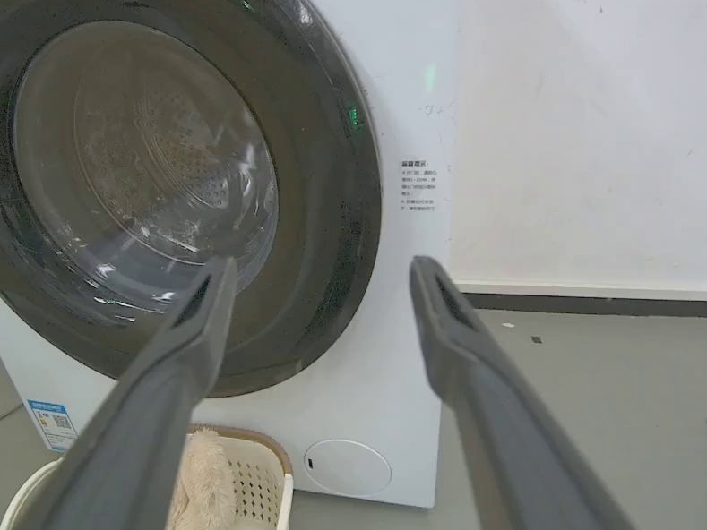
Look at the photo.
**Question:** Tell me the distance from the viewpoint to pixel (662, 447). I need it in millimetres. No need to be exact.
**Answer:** 705 millimeters

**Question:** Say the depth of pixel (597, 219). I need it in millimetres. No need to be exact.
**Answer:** 892 millimeters

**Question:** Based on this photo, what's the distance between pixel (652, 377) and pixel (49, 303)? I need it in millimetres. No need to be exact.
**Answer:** 974 millimeters

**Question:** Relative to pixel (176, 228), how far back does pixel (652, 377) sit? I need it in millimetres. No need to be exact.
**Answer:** 336 millimeters

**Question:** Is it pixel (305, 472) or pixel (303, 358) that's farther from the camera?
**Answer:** pixel (305, 472)

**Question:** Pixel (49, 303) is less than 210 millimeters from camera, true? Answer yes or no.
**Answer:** no

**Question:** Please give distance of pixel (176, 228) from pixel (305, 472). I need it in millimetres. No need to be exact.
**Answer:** 364 millimeters

